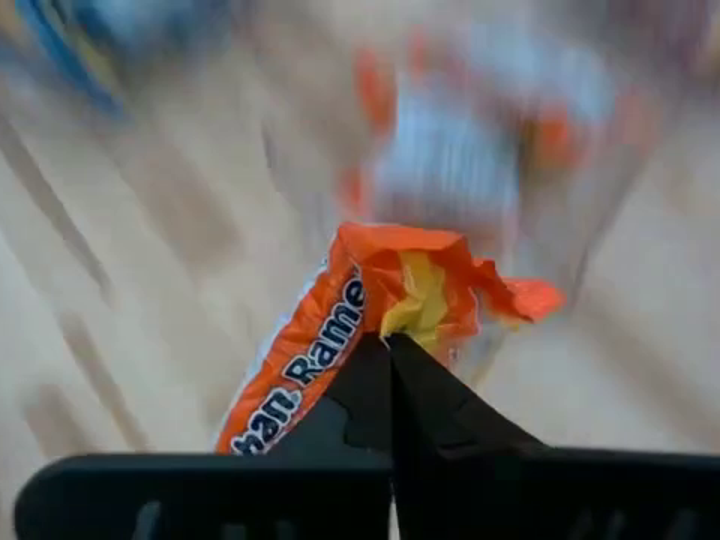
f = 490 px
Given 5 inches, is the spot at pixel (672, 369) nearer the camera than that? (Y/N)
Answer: N
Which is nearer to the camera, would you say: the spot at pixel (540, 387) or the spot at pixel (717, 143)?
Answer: the spot at pixel (540, 387)
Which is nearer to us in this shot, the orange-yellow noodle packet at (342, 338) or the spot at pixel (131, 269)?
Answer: the orange-yellow noodle packet at (342, 338)
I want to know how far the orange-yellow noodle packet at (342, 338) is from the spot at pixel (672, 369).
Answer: 10.8 inches
